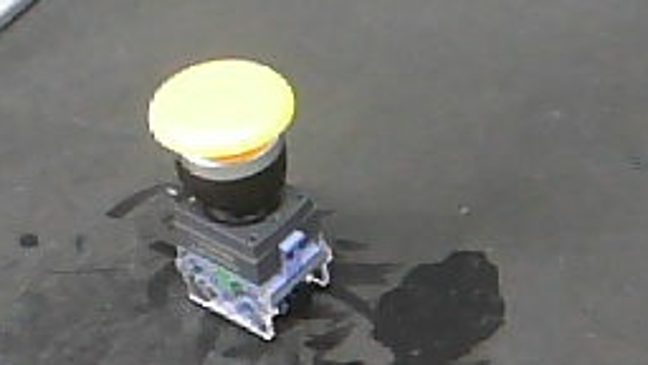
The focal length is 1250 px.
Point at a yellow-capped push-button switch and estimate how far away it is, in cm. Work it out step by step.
Location: (221, 112)
Edges: (150, 111), (294, 111)
Apparent size = 294 - 150 = 144 px
Actual size ≈ 3.8 cm
Depth = focal length · actual size / apparent size = 1250 · 3.8 / 144 = 33.0 cm
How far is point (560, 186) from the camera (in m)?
0.423
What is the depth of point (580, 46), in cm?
48.1
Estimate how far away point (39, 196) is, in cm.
42.4
